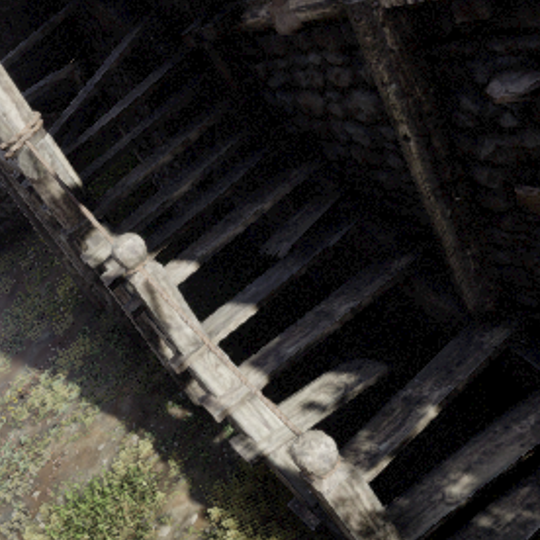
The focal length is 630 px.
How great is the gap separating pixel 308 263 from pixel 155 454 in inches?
130

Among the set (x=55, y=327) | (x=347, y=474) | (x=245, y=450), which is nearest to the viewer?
(x=347, y=474)

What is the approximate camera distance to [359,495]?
4248 millimetres

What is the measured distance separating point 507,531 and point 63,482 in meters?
5.51

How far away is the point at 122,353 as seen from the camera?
9.69 meters

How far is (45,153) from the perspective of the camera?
5.77 meters

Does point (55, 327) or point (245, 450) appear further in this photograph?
point (55, 327)

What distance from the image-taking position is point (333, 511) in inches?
167

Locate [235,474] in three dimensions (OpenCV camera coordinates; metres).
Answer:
(-0.38, 2.26, 6.70)

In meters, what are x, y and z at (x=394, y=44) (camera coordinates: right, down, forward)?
(0.70, -1.33, 4.26)

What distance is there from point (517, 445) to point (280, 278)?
2.28 metres

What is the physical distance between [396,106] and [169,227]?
8.05 feet

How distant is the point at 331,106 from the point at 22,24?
641 cm

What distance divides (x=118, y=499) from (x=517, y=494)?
166 inches

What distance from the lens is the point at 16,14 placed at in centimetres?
958

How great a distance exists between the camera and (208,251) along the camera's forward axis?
5.87 metres

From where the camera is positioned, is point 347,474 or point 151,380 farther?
point 151,380

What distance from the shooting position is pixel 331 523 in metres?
4.89

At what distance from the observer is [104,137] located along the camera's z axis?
17971mm

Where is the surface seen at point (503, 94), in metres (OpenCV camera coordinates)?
(1.18, -0.89, 3.81)

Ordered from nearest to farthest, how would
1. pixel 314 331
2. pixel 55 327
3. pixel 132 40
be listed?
pixel 314 331 → pixel 132 40 → pixel 55 327

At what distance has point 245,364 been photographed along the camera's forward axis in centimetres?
561

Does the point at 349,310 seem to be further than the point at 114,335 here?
No
